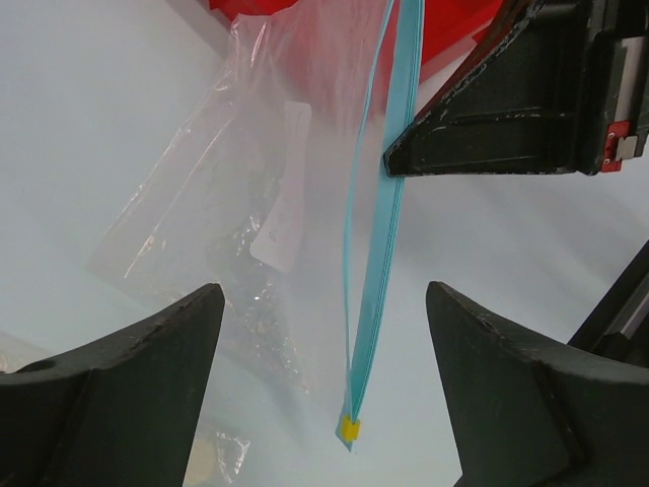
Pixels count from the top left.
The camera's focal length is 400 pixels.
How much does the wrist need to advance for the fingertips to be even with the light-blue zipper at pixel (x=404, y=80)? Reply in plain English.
In the gripper's forward direction, the gap from the tips to the light-blue zipper at pixel (x=404, y=80) measures 6.7 cm.

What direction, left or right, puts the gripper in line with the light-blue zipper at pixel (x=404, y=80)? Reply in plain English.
From the hand's current position, the light-blue zipper at pixel (x=404, y=80) is to the right.

